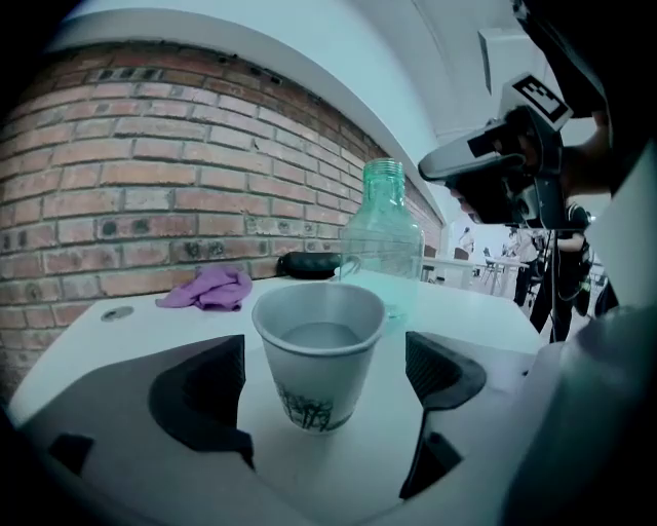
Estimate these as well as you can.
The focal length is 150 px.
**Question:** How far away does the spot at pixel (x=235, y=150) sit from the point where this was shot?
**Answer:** The camera is 0.311 meters from the spot at pixel (x=235, y=150).

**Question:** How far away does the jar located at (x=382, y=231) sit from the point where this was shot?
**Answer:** The camera is 0.189 meters from the jar located at (x=382, y=231).

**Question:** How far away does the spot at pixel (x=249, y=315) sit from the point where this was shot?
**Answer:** The camera is 0.216 meters from the spot at pixel (x=249, y=315).

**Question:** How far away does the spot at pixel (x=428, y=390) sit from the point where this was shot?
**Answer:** The camera is 0.066 meters from the spot at pixel (x=428, y=390).

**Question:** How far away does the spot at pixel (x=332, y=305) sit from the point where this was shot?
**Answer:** The camera is 0.115 meters from the spot at pixel (x=332, y=305).

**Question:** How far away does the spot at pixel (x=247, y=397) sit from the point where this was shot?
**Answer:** The camera is 0.089 meters from the spot at pixel (x=247, y=397).

